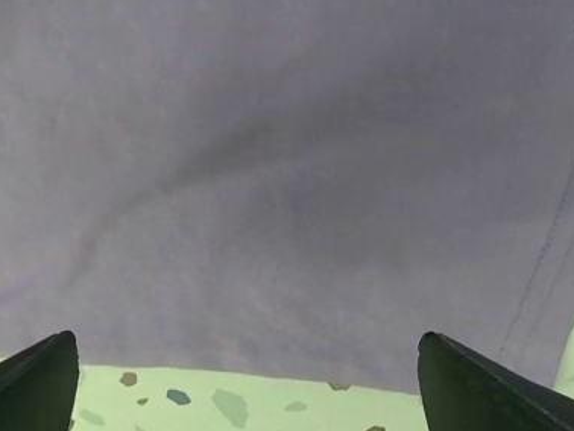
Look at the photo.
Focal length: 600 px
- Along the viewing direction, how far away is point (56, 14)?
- 163 mm.
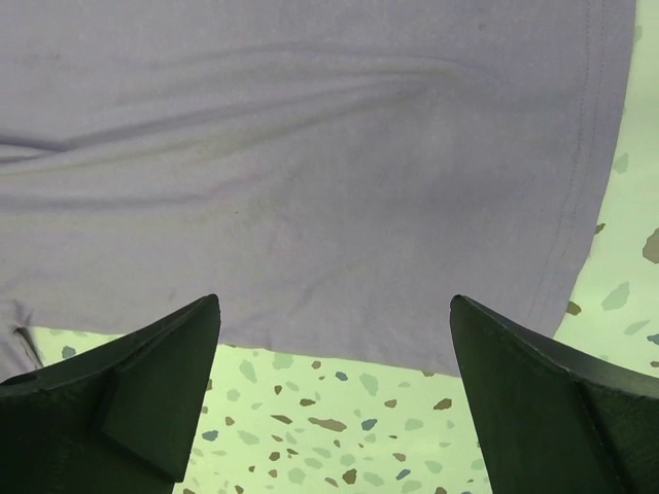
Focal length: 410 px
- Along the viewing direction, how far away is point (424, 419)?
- 303 mm.
